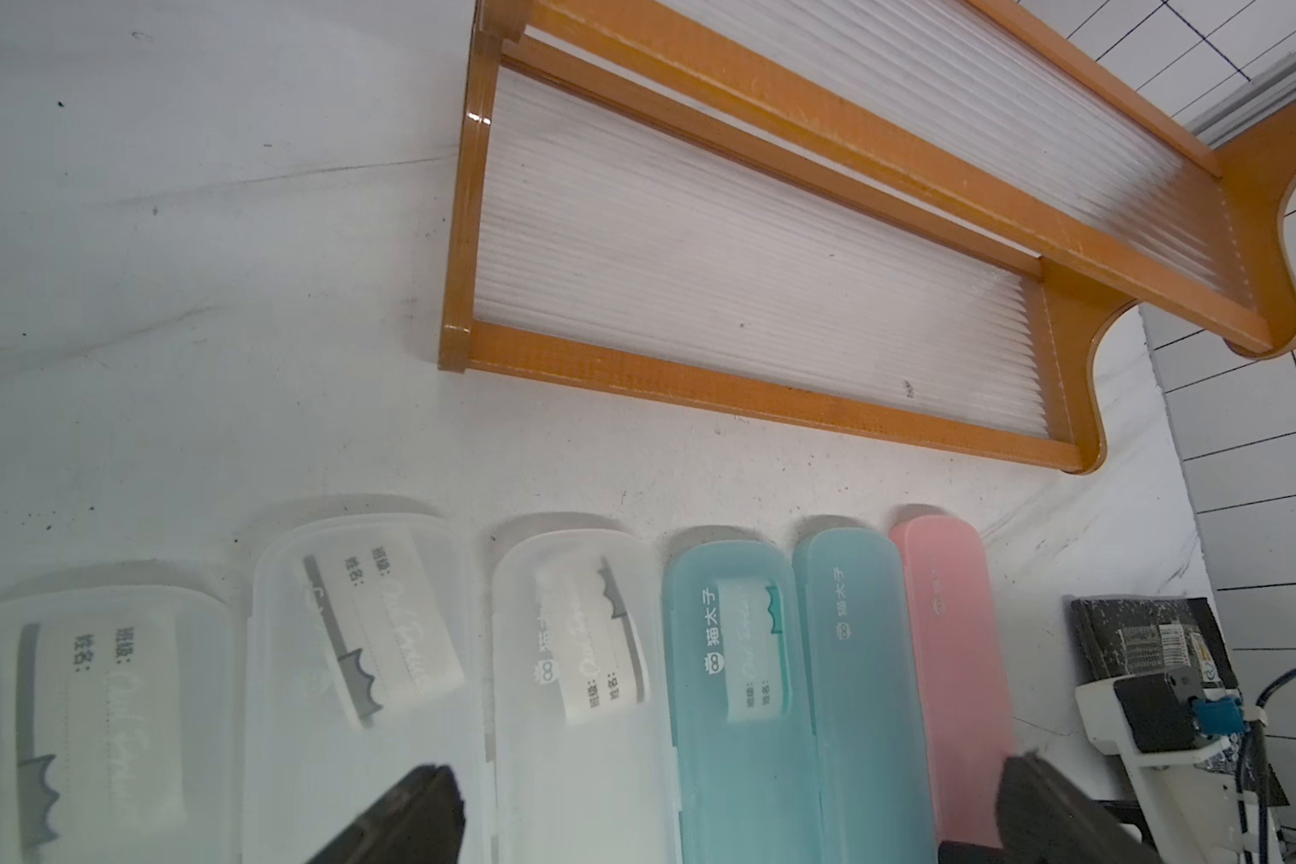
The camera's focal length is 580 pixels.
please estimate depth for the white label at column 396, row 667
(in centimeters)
23.2 centimeters
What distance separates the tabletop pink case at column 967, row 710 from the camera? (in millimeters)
373 millimeters
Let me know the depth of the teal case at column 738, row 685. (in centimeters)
29.5 centimeters
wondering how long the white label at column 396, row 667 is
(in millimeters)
71 millimeters
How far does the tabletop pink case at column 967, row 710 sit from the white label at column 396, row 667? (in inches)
13.1 inches
